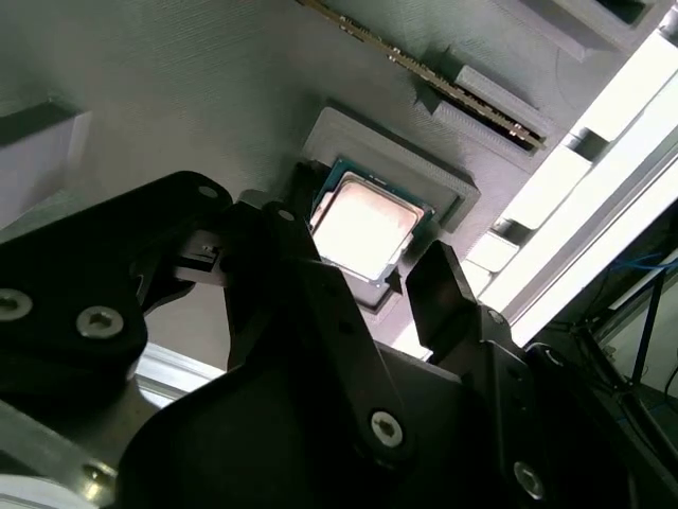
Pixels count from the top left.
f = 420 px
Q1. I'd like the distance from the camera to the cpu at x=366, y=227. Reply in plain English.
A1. About 14.1 cm from the camera.

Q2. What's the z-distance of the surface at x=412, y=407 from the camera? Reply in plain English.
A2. Depth: 8.0 cm.

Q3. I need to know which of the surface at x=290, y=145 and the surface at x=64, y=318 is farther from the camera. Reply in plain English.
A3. The surface at x=290, y=145 lies farther out.

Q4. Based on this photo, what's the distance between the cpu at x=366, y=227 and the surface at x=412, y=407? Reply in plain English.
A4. Just about 7.3 cm.

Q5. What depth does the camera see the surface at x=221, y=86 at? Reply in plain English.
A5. That's 13.2 cm.

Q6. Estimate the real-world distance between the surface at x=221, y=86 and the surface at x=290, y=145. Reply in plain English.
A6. approx 2.8 cm

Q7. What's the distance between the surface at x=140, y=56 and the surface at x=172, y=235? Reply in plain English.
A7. Approximately 7.1 cm.

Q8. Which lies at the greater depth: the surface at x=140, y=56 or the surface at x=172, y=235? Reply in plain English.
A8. The farther one is the surface at x=140, y=56.

